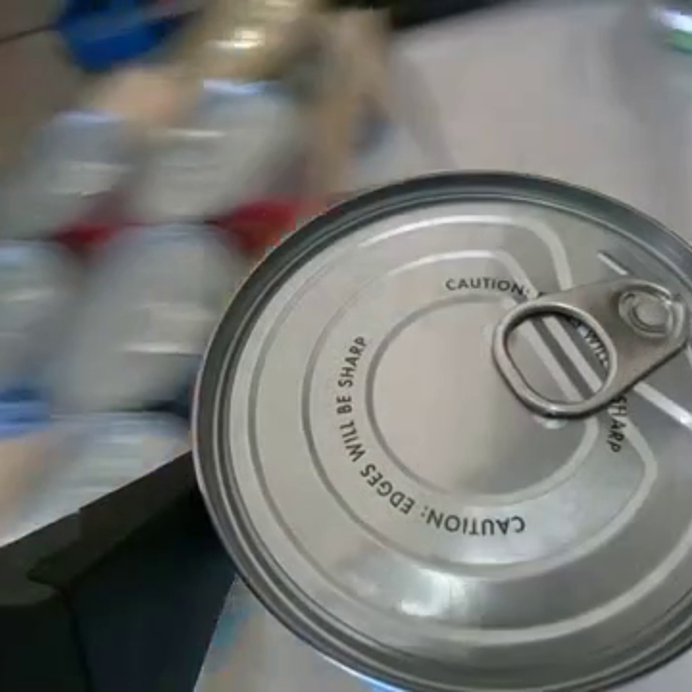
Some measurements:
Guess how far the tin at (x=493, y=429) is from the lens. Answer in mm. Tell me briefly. About 83 millimeters from the camera.
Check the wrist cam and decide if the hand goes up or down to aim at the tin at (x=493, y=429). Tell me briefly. Up, as the camera sees it.
